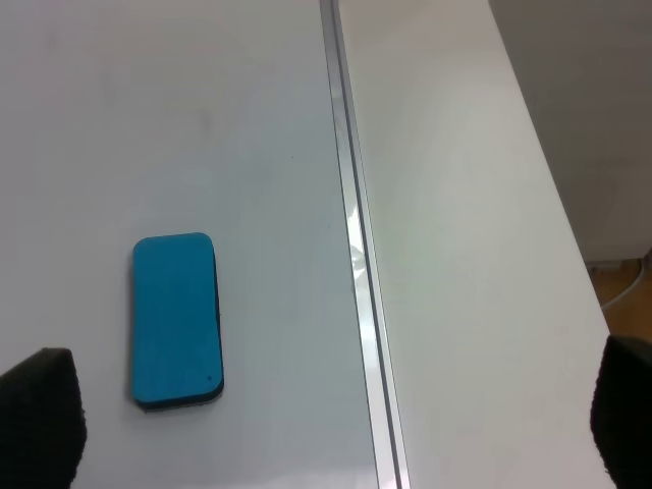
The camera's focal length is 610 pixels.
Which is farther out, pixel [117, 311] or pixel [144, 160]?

Pixel [144, 160].

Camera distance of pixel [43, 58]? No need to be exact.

Around 531 millimetres.

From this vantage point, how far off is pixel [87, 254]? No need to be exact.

Around 419 millimetres.

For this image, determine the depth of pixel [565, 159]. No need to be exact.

Around 884 millimetres.

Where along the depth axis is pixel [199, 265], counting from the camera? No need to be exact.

Around 402 millimetres.

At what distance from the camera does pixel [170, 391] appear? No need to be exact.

Around 353 millimetres.

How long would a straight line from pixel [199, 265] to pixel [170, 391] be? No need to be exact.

Around 86 millimetres.

